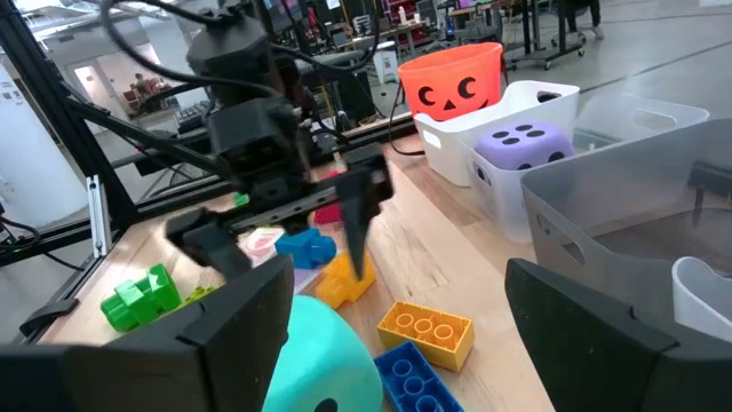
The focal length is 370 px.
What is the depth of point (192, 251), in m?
0.291
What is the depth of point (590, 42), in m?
4.564
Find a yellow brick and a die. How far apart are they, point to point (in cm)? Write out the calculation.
Yellow brick: pixel (438, 331), depth ≈ 26.8 cm
Die: pixel (524, 144), depth ≈ 36.5 cm
Gap in the image plane ≈ 18.2 cm
Depth gap = 36.5 − 26.8 = 9.7 cm
Distance = √(gap in the image plane² + depth gap²) = √(18.2² + 9.7²) = 20.6 cm
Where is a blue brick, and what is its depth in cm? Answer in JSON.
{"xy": [418, 393], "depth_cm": 22.5}
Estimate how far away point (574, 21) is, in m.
4.387
